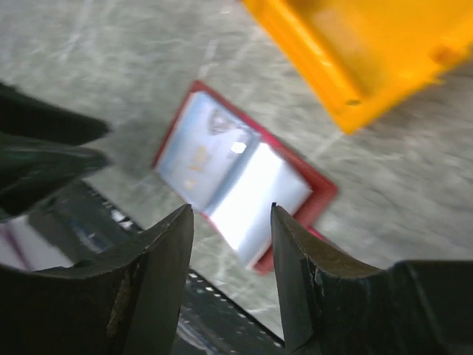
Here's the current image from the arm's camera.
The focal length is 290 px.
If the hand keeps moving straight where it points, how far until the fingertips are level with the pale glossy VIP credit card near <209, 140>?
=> It's 10.7 cm.
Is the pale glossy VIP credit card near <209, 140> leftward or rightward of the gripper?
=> The pale glossy VIP credit card near <209, 140>? left.
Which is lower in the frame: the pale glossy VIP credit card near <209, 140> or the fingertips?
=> In the frame, the fingertips appear lower than the pale glossy VIP credit card near <209, 140>.
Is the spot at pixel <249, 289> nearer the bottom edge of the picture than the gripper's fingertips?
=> Yes.
